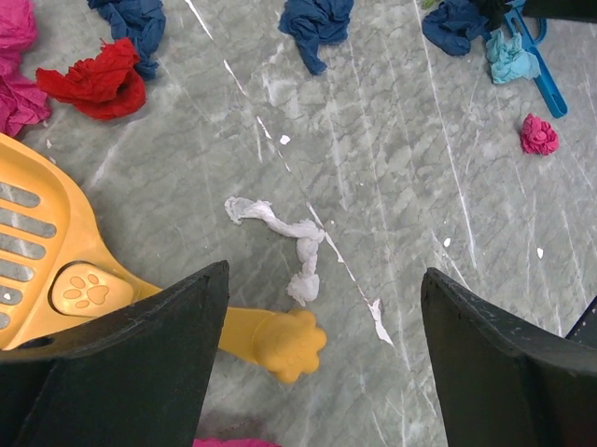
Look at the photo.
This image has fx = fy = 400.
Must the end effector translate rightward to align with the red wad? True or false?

false

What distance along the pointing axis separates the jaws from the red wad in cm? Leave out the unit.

9.0

